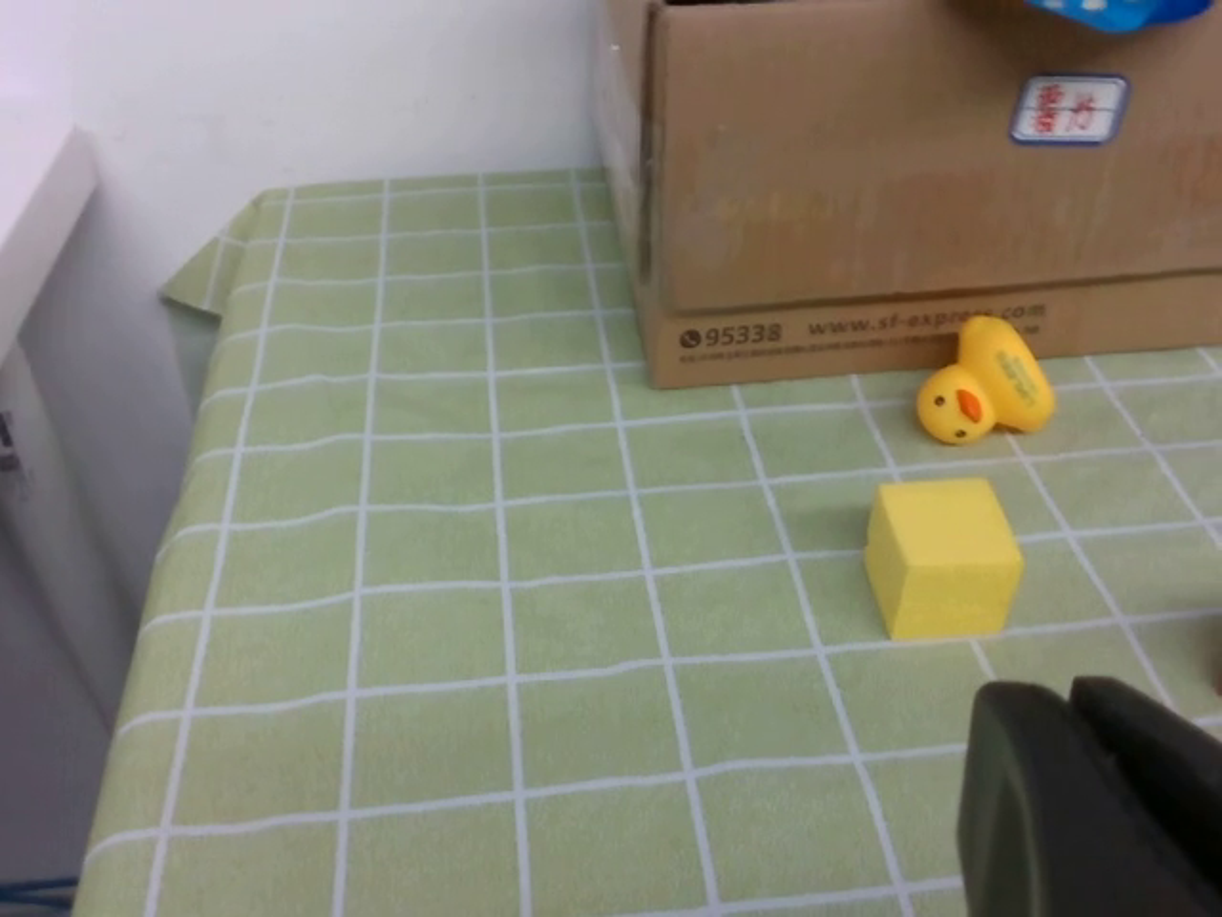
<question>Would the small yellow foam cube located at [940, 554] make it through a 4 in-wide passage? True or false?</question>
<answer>true</answer>
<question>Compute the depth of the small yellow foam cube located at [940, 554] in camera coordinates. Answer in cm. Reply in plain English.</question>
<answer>In camera coordinates, the small yellow foam cube located at [940, 554] has a depth of 35.1 cm.</answer>
